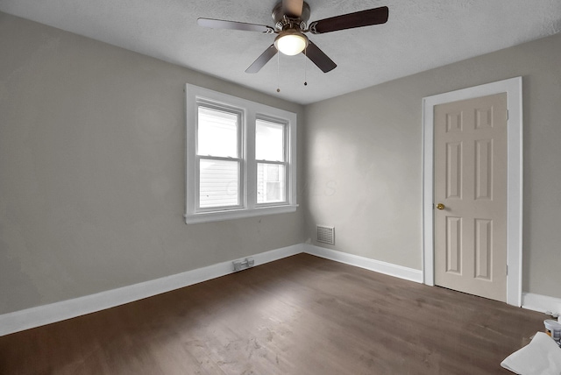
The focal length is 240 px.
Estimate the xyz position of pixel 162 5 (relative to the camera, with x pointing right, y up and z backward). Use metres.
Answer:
(-0.92, 1.41, -1.90)

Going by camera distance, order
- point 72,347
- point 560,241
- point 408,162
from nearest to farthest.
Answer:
point 72,347, point 560,241, point 408,162

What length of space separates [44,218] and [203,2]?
2.25m

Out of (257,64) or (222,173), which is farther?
(222,173)

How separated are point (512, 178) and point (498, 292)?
3.89 feet

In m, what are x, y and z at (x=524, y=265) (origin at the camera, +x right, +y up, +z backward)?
(2.41, -0.77, -2.41)

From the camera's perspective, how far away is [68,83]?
2.23 metres

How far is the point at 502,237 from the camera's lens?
99.0 inches

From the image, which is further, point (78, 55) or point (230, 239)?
point (230, 239)

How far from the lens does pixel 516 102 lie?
2434 millimetres

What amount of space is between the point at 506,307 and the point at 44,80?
478 cm

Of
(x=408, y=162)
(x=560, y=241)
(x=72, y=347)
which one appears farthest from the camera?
(x=408, y=162)

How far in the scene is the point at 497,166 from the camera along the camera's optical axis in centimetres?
254

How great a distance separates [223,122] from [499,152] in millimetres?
3234

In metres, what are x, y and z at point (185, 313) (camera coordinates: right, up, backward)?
(-0.91, -1.21, -2.34)

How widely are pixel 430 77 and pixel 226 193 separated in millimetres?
2991

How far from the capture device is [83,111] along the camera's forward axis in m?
2.30

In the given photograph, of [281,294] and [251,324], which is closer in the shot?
[251,324]

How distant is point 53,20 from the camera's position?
2072 millimetres

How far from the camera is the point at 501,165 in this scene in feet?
8.27

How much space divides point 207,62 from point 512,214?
11.8 ft

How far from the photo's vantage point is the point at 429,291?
2812 mm

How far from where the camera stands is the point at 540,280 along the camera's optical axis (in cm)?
233
